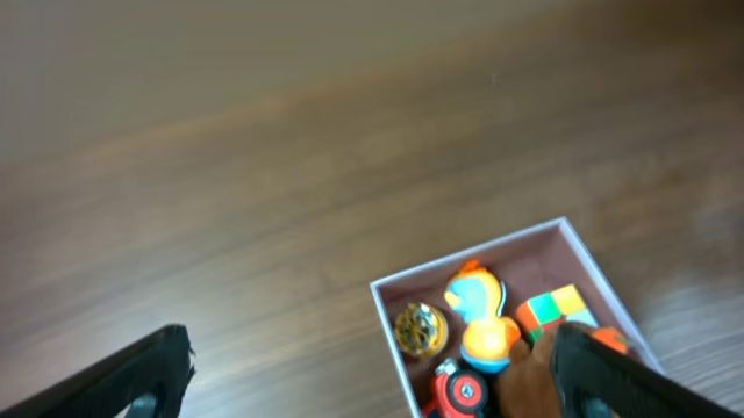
Question: Horizontally speaking, is the duck right of the tool tip? Answer yes or no.
Answer: yes

